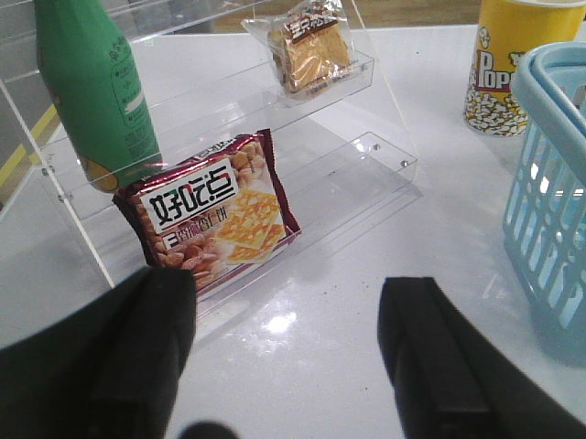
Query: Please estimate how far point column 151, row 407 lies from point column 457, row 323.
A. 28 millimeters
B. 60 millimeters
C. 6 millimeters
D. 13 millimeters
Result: B.
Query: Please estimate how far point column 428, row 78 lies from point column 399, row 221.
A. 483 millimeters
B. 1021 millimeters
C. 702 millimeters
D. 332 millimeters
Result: D.
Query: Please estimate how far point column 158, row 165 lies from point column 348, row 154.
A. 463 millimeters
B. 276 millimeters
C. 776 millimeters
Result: B.
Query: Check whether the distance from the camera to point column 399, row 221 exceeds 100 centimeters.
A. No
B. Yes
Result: A.
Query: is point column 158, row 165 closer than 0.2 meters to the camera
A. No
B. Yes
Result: A.
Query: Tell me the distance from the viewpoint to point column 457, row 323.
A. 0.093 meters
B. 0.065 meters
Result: A.
